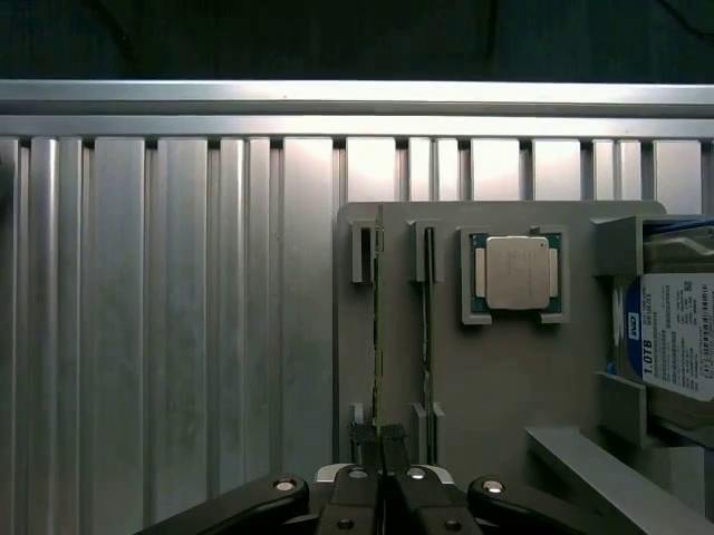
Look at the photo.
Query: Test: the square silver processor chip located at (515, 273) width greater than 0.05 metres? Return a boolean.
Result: false
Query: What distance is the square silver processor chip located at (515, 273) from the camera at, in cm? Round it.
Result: 26 centimetres
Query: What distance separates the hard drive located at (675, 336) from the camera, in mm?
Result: 214 millimetres
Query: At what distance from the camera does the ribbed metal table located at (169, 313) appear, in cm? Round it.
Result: 27 centimetres
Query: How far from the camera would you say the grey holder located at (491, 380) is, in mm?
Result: 268 millimetres
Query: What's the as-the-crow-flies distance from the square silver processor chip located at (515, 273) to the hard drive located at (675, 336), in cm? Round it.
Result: 8 centimetres
